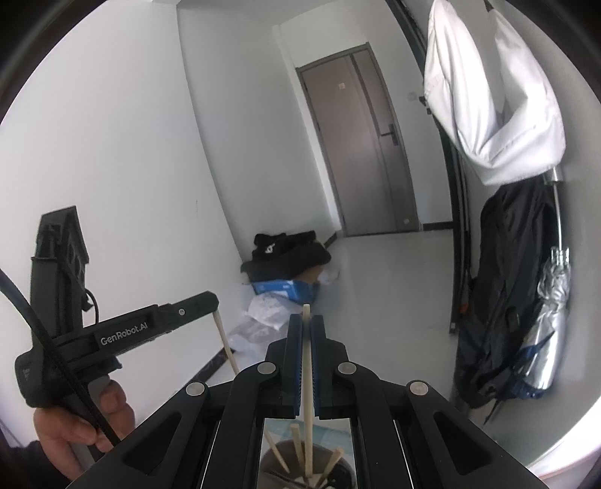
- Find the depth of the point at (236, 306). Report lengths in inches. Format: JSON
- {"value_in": 50.7}
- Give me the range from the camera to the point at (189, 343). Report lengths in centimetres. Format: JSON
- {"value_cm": 100.9}
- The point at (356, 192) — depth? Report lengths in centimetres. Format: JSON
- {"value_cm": 232.4}
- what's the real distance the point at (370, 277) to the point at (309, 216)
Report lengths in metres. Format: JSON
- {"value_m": 0.857}
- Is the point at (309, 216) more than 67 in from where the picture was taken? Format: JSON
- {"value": true}
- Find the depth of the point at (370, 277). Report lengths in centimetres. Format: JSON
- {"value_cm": 162.3}
